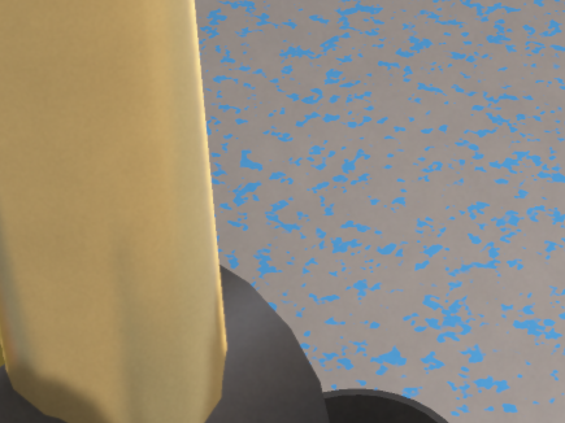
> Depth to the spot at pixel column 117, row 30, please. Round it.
0.32 m
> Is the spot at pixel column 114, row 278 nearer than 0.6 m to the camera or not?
Yes
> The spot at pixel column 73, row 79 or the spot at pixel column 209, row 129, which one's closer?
The spot at pixel column 73, row 79
